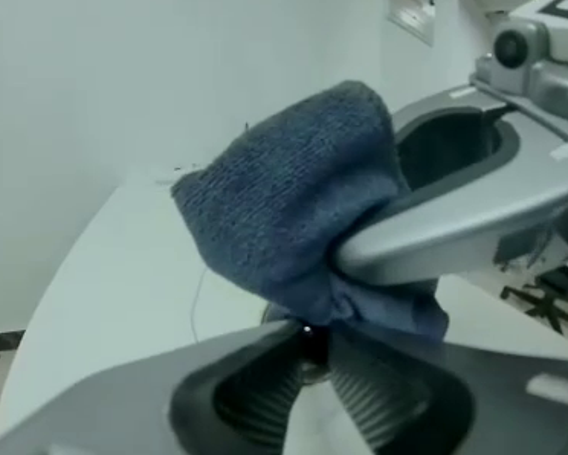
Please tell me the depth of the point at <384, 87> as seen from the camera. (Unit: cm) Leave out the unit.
94.5
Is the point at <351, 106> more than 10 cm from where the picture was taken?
No
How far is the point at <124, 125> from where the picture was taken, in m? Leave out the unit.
0.753
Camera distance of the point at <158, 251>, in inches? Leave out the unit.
15.1
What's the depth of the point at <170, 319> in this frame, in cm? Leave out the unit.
25.0
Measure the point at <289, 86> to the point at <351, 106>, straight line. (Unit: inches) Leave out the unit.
43.9
